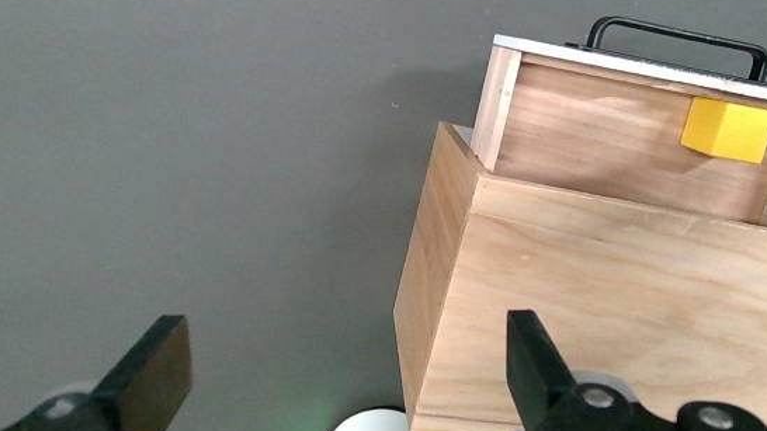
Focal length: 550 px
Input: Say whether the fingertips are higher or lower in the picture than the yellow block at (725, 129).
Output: Lower.
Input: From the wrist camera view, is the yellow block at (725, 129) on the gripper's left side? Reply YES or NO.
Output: NO.
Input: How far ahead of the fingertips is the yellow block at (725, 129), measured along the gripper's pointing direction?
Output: 0.309 m.
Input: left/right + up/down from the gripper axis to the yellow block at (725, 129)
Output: Right 0.304 m, up 0.046 m.
